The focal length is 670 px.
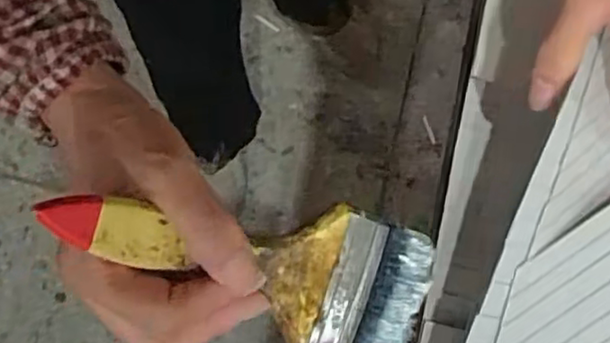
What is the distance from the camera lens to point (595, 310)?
1.124 ft

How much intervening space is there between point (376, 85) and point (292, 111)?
0.15 m

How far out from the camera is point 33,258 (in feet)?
3.67

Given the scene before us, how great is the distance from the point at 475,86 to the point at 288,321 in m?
0.19

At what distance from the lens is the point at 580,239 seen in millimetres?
342

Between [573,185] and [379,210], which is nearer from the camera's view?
[573,185]

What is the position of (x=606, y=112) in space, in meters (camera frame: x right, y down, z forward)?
(0.155, -0.030, 0.354)

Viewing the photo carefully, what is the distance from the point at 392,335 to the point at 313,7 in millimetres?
929

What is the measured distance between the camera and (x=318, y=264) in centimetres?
30.4

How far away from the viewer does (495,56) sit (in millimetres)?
402

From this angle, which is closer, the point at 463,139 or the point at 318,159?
the point at 463,139

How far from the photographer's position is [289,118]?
1161mm

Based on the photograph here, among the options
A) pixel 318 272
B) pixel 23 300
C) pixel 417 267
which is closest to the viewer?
pixel 318 272

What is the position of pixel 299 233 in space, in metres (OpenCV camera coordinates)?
(-0.003, 0.028, 0.297)

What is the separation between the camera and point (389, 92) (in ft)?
3.84

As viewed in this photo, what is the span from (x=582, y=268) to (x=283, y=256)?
0.512 ft

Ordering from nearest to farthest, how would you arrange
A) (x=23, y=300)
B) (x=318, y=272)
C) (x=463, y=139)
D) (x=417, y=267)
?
(x=318, y=272) < (x=417, y=267) < (x=463, y=139) < (x=23, y=300)

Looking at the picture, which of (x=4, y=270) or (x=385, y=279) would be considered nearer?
(x=385, y=279)

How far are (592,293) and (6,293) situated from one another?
100.6cm

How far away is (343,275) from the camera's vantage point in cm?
31.2

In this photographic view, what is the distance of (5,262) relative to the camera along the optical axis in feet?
3.65

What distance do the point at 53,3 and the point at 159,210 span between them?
0.10 meters

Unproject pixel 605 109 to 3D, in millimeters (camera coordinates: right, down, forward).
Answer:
(154, -32, 352)
